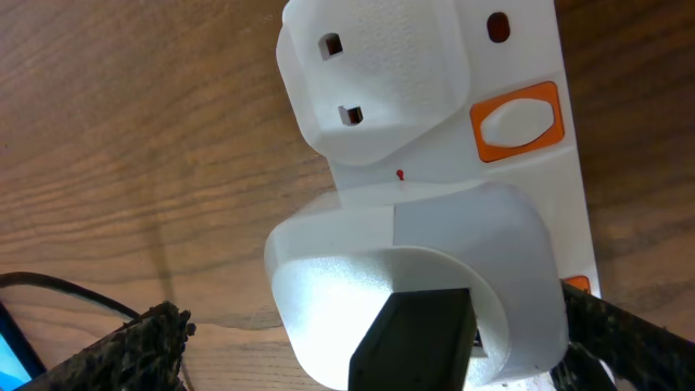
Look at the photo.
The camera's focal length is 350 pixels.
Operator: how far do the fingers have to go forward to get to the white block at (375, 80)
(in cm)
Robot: around 2.2 centimeters
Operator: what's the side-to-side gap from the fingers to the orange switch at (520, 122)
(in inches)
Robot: right by 1.7 inches
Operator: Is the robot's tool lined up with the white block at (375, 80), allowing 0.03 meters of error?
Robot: no
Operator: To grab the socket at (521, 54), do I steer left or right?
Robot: right
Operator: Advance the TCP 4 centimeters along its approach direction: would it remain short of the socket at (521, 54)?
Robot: no
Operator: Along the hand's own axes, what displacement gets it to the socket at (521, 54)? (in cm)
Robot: right by 4.2 centimeters, up by 6.7 centimeters and forward by 1.7 centimeters
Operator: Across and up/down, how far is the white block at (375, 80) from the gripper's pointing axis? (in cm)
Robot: right by 0.8 centimeters and up by 6.0 centimeters
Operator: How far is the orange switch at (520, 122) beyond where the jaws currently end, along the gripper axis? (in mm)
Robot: around 14 millimeters
